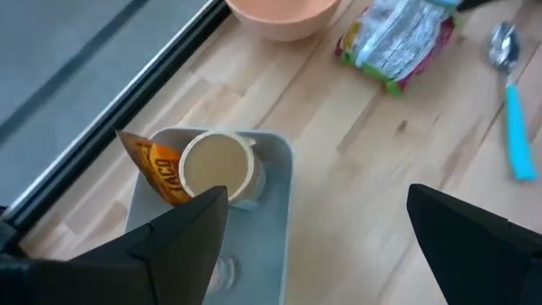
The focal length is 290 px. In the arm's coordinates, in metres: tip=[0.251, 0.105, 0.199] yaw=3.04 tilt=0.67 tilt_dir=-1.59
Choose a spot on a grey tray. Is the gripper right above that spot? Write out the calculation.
Grey tray: at (256, 241)
Spot straight below the gripper: (315, 226)
Offset right in the picture ~ -0.064 m
Offset up in the picture ~ -0.016 m
Picture right, in the arm's axes = (cos(yaw), sin(yaw)) = (cos(3.04), sin(3.04)) = (-0.995, 0.101)
Picture up, in the arm's axes = (-sin(yaw), cos(yaw)) = (-0.101, -0.995)
Move = offset right * picture right + offset up * picture up = -0.064 * (-0.995, 0.101) + (-0.016) * (-0.101, -0.995) = (0.065, 0.009) m
New position = tip + move = (0.251, 0.105) + (0.065, 0.009) = (0.316, 0.114) m
Length of the move = sqrt(0.065**2 + 0.009**2) = 0.066 m
Lined up (within 0.02 m)? 0.066 >= 0.02, so no
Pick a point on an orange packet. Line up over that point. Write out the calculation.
Orange packet: at (155, 157)
Spot straight below the gripper: (315, 226)
Offset right in the picture ~ -0.139 m
Offset up in the picture ~ 0.054 m
Picture right, in the arm's axes = (cos(yaw), sin(yaw)) = (cos(3.04), sin(3.04)) = (-0.995, 0.101)
Picture up, in the arm's axes = (-sin(yaw), cos(yaw)) = (-0.101, -0.995)
Move = offset right * picture right + offset up * picture up = -0.139 * (-0.995, 0.101) + 0.054 * (-0.101, -0.995) = (0.133, -0.068) m
New position = tip + move = (0.251, 0.105) + (0.133, -0.068) = (0.384, 0.037) m
Length of the move = sqrt(0.133**2 + (-0.068)**2) = 0.149 m
Lined up before the move (within 0.02 m)? 0.149 >= 0.02, so no
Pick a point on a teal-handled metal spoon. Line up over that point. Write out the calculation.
Teal-handled metal spoon: at (505, 45)
Spot straight below the gripper: (315, 226)
Offset right in the picture ~ 0.233 m
Offset up in the picture ~ 0.207 m
Picture right, in the arm's axes = (cos(yaw), sin(yaw)) = (cos(3.04), sin(3.04)) = (-0.995, 0.101)
Picture up, in the arm's axes = (-sin(yaw), cos(yaw)) = (-0.101, -0.995)
Move = offset right * picture right + offset up * picture up = 0.233 * (-0.995, 0.101) + 0.207 * (-0.101, -0.995) = (-0.253, -0.182) m
New position = tip + move = (0.251, 0.105) + (-0.253, -0.182) = (-0.002, -0.077) m
Length of the move = sqrt((-0.253)**2 + (-0.182)**2) = 0.312 m
Lined up before the move (within 0.02 m)? 0.312 >= 0.02, so no
